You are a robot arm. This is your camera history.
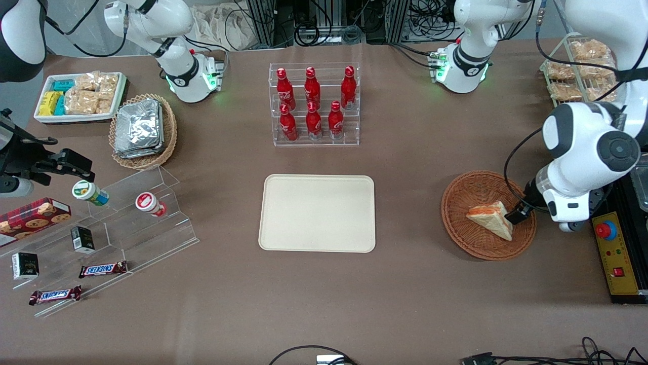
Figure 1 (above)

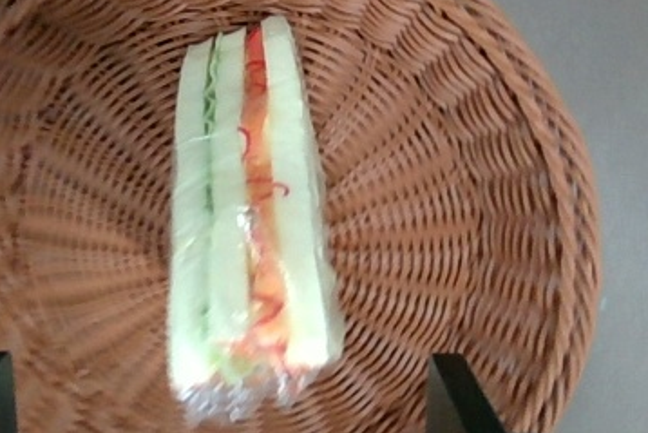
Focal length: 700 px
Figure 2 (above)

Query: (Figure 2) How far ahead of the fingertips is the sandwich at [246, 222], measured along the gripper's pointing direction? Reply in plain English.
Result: Approx. 72 mm.
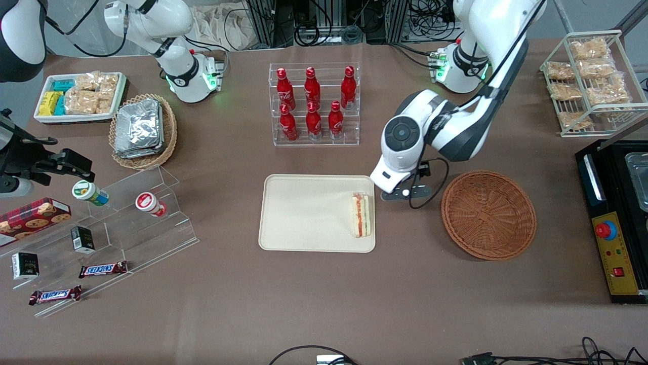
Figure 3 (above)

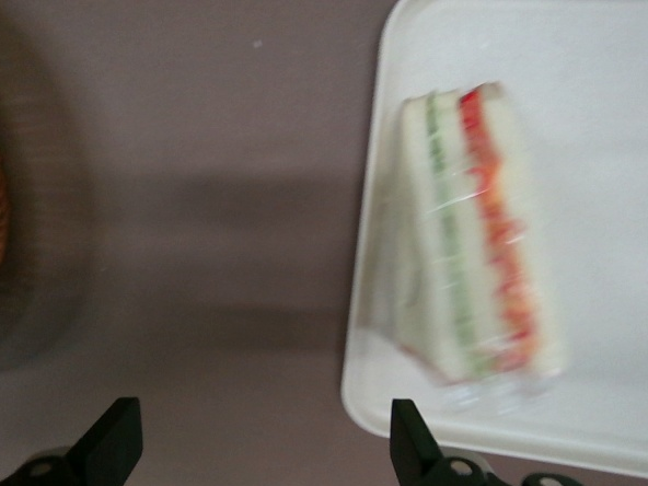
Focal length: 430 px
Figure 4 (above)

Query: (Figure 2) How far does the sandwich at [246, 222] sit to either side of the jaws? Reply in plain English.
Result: 2 mm right, roughly.
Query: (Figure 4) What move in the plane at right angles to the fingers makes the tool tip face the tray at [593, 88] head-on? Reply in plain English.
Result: Correction is 160 mm right and 133 mm up.
